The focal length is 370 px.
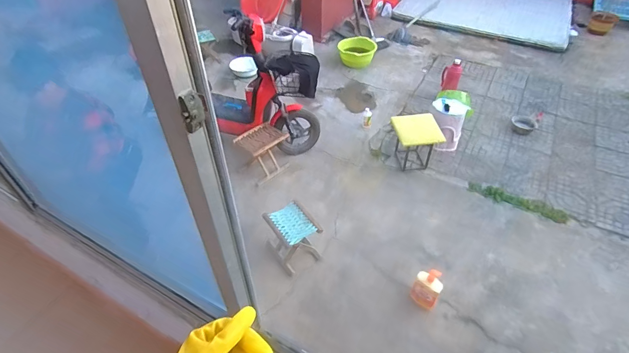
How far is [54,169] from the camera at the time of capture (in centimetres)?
165.4

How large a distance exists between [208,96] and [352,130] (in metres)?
2.351

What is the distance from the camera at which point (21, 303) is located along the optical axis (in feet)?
5.545

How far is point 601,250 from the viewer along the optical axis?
1957 millimetres

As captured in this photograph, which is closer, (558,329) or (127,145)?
(558,329)

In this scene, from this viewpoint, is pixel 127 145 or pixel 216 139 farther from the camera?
pixel 127 145

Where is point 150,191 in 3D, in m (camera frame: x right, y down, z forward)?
(-0.928, 0.085, 2.069)

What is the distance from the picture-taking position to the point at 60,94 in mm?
1492

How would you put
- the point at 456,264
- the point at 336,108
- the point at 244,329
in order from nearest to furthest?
the point at 244,329 → the point at 456,264 → the point at 336,108

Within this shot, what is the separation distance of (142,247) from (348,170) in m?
1.374

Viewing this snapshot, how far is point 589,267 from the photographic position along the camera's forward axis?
188.5 cm

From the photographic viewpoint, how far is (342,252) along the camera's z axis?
1.989 meters

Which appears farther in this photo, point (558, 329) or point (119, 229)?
point (119, 229)

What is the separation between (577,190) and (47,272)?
9.738 feet

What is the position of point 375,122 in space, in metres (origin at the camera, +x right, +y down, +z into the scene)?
(0.473, -0.421, 2.833)

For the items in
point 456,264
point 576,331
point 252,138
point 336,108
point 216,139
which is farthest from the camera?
point 336,108

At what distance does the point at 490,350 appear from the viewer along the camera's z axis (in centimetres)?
161.7

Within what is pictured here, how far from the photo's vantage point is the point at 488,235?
211.4 centimetres

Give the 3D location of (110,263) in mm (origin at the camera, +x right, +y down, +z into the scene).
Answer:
(-1056, 452, 1900)

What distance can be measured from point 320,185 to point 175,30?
6.646ft

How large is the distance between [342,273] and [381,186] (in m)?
0.727

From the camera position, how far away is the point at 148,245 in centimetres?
221.1

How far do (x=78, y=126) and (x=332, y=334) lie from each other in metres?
1.477
